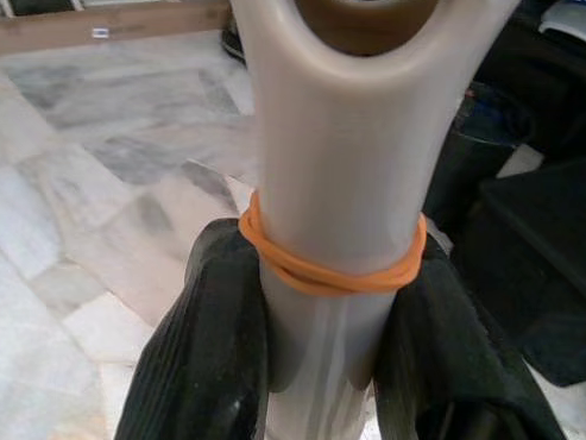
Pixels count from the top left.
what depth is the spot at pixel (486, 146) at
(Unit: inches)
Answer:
I'd estimate 41.1 inches.
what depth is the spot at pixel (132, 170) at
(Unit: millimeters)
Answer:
It's about 1200 millimeters away.
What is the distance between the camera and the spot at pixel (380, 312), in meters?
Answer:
0.071 meters.
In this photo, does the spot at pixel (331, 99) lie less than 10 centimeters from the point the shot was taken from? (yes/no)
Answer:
Yes.
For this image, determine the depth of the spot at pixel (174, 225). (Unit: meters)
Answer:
The depth is 1.092 meters.
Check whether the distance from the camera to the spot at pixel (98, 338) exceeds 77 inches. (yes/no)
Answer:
No.
